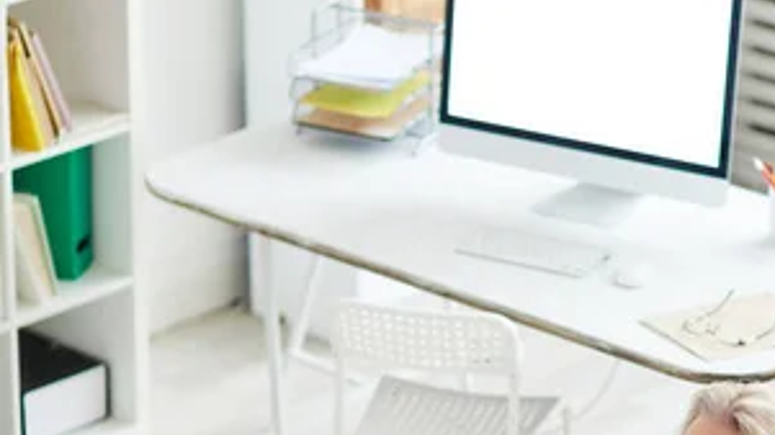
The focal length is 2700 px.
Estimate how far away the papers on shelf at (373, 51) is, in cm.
510.9
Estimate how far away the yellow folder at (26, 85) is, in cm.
507.8
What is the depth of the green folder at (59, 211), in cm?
535.5
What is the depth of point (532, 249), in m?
4.668
